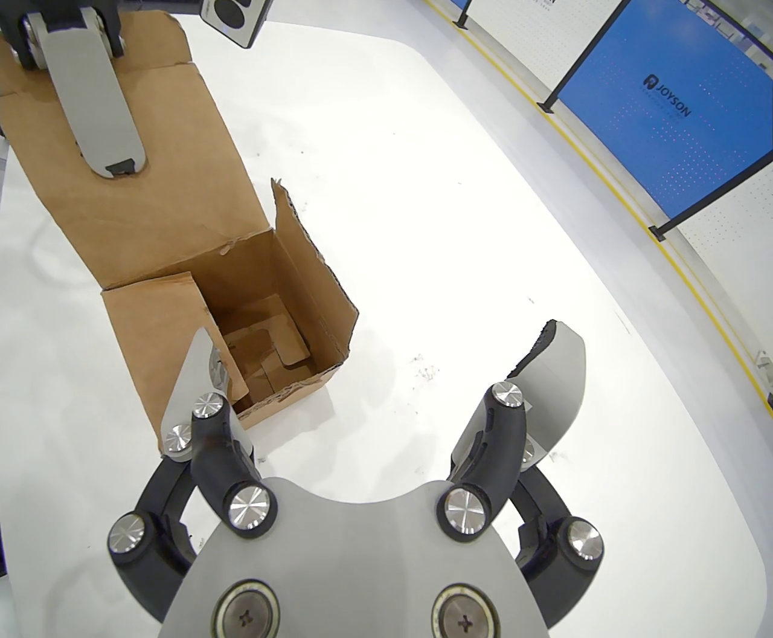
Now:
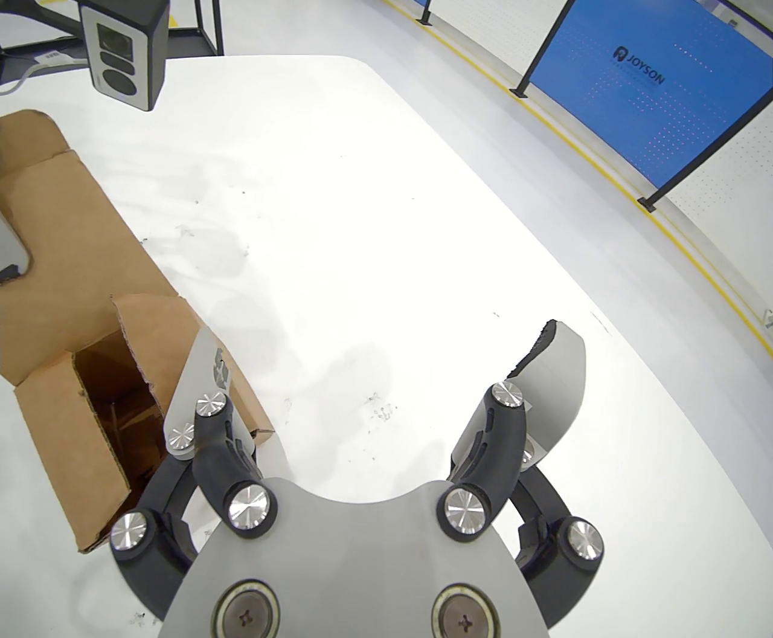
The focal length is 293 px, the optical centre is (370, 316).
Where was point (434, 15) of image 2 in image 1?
[471, 19]
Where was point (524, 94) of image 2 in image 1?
[551, 109]
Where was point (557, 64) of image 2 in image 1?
[587, 84]
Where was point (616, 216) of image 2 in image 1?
[627, 240]
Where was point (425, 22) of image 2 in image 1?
[461, 25]
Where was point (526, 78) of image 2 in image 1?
[555, 94]
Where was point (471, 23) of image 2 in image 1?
[507, 32]
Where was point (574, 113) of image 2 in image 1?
[598, 134]
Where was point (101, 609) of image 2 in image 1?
hidden
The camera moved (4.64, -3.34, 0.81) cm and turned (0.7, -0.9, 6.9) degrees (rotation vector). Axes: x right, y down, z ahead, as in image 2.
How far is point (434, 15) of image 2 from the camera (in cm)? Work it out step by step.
Match in image 1: (471, 19)
Lens distortion: too large to triangulate
Estimated depth ~ 259.5 cm
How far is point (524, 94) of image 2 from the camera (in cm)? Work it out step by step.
Match in image 1: (551, 109)
Lens distortion: too large to triangulate
Estimated depth ~ 230.3 cm
